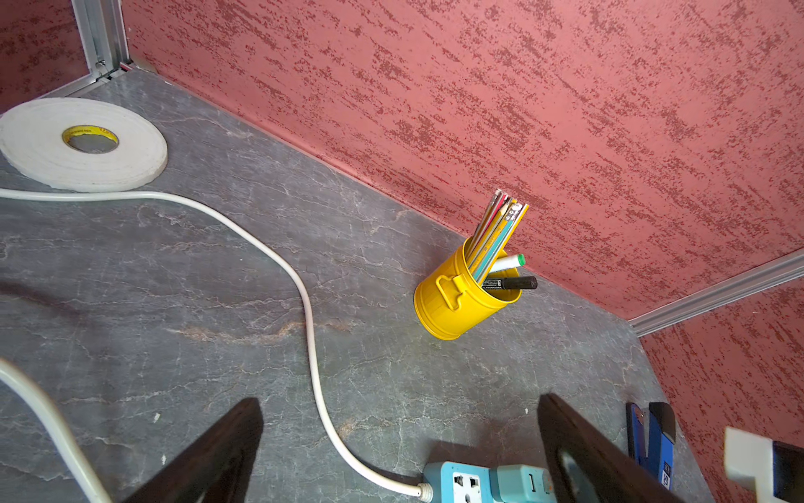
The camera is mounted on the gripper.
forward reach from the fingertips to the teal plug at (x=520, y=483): 8.0 centimeters
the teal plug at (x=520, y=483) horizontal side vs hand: right
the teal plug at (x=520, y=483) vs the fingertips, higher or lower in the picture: lower
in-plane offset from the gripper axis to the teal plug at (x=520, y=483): right: 11.3 centimeters / down: 21.2 centimeters
